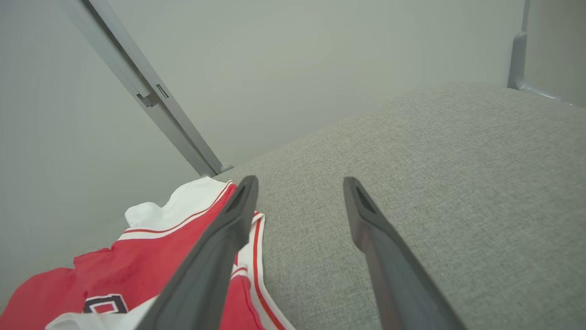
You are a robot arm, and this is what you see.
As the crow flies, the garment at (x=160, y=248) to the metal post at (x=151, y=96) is 0.441 meters.
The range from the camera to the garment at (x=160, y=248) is 0.237 meters.
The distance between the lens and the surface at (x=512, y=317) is 0.107 meters.
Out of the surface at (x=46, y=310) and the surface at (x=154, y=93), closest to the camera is the surface at (x=46, y=310).
